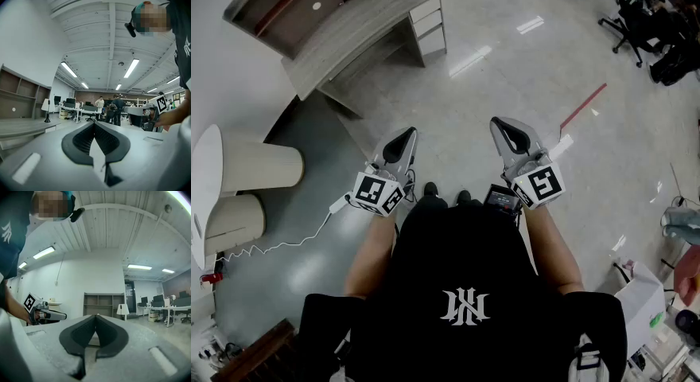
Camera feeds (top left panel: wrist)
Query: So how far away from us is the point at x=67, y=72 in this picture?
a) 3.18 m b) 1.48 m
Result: a)
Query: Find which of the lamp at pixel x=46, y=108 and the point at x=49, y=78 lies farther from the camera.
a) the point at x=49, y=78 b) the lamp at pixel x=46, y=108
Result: a)
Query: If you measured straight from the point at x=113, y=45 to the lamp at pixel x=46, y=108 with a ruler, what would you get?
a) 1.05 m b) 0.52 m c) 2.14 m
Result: c)
